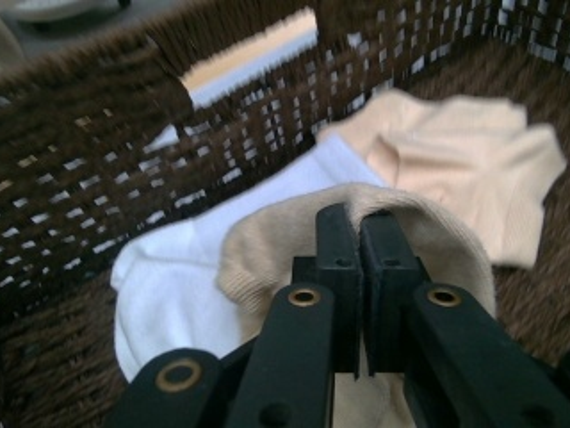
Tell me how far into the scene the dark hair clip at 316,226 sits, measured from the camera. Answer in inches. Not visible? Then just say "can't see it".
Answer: can't see it
I want to know how far the spot at 66,289 is from the spot at 383,127. Answer in inches.
Answer: roughly 8.1 in
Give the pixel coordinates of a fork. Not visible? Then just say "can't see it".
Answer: can't see it
what depth is the wicker basket at 41,168 at
Answer in inches. Not visible? Then just say "can't see it".
Answer: roughly 7.0 in
Report the depth value at the white sock at 175,286. Answer in inches. Not visible? Then just say "can't see it".
Answer: roughly 7.1 in
dist the spot at 134,368 to the spot at 264,88 in inches?
Answer: roughly 5.9 in
